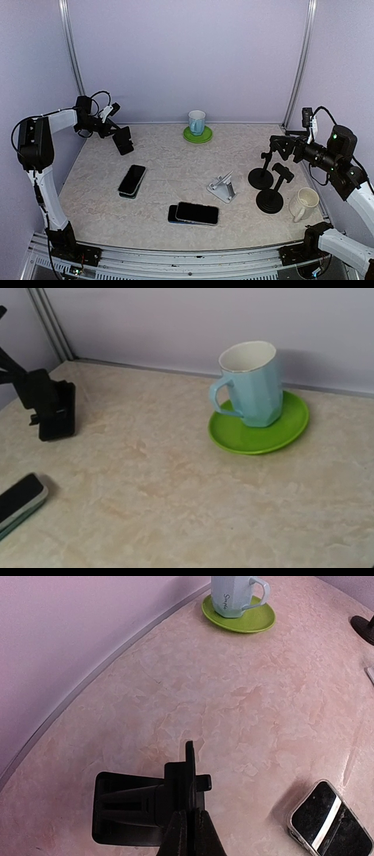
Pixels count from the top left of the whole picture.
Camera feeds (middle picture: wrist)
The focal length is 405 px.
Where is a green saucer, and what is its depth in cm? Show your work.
Location: (292, 427)
Edges: (214, 440), (309, 412)
Size in the image = √((309 − 214)² + (440 − 412)²) = 99 px
Real size ≈ 14.5 cm
Distance from the camera = focal length × real size ÷ size in the image = 405 × 14.5 ÷ 99 = 59.3 cm
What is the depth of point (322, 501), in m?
0.463
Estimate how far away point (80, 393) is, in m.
0.856
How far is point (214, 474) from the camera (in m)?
0.552
